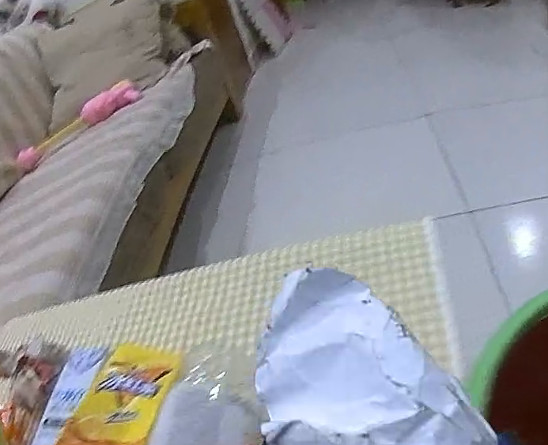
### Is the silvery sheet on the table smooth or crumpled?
Crumpled

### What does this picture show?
A table with a yellow checked cover holds a crumpled silvery sheet and several packets, with a striped sofa and a pale tiled floor beyond it.

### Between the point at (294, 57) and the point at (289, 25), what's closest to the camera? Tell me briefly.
The point at (294, 57).

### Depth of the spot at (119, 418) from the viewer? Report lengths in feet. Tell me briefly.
Looks like 0.9 feet.

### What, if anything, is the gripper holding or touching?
No gripper can be made out in the photo, so nothing can be seen being held or touched.

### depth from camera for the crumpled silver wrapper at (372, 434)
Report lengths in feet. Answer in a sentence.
The depth is 0.3 feet.

